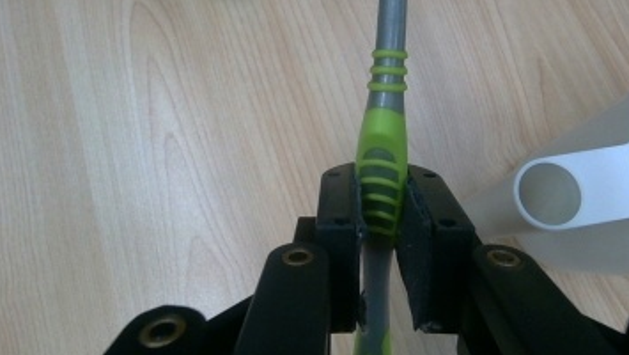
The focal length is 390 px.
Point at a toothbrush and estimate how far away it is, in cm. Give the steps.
Pixel: (383, 139)
Edges: (358, 180), (404, 181)
Span in pixels = sqrt((404 - 358)^2 + (181 - 180)^2) = 46 px
Real span ≈ 1.1 cm
Distance = focal length * real span / span in pixels = 390 * 1.1 / 46 = 9.3 cm
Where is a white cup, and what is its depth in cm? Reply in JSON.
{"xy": [605, 205], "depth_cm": 11.6}
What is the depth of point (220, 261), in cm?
20.1
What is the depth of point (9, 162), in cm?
20.7
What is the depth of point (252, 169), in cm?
21.3
